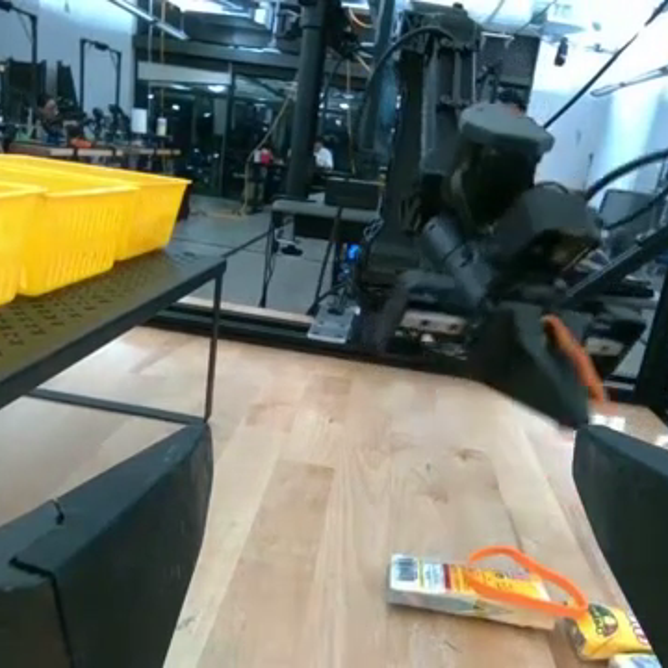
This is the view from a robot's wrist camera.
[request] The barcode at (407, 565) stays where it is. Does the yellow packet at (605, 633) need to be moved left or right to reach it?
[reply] Left.
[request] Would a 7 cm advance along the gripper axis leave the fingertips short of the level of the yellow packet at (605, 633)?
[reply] Yes.
